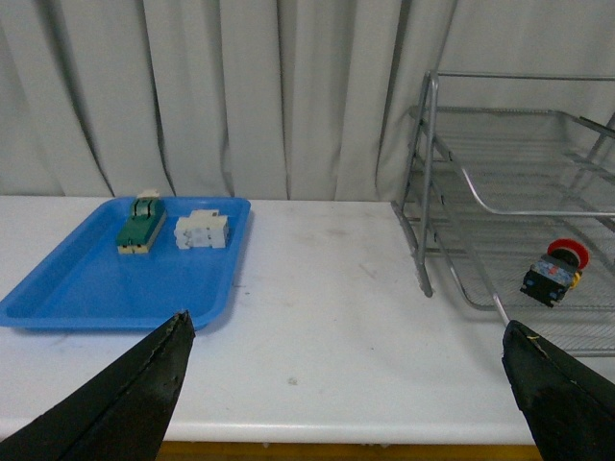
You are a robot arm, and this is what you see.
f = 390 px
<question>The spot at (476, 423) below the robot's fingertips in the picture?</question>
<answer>Yes</answer>
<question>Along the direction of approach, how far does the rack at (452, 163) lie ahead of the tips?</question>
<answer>13.3 inches</answer>
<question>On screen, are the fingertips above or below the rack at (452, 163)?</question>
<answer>Below</answer>
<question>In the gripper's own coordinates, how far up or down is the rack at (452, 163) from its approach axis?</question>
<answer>Down by 3.0 inches</answer>
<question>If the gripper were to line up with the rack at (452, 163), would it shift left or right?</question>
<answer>Right</answer>
